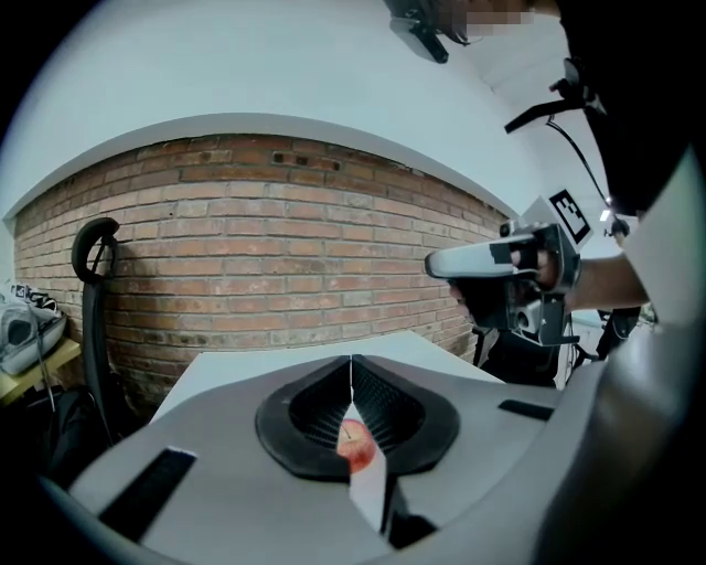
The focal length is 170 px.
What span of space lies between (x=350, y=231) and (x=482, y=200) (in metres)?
0.82

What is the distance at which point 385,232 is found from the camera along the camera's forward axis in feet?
1.90

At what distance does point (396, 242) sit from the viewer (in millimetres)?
602

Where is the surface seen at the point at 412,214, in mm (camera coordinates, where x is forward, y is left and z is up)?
(618, -231, 261)

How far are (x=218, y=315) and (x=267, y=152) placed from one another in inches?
19.80

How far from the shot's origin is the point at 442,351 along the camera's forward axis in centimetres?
48.6

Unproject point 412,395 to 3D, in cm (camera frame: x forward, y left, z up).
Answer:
(6.1, -2.5, -5.0)

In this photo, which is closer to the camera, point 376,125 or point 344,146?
point 376,125

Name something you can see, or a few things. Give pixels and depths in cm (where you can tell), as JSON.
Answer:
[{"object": "apple", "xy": [356, 444]}, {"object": "brick wall", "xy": [277, 242], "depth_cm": 44.9}]

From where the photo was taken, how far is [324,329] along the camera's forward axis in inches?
20.89

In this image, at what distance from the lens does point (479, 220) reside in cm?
81.9

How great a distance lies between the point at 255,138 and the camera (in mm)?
373

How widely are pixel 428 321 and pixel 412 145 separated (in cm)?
70.4

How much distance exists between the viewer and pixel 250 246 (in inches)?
16.61

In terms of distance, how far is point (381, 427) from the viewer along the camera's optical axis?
2.92 inches

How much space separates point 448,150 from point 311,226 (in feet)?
1.98

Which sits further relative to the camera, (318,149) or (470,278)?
(318,149)
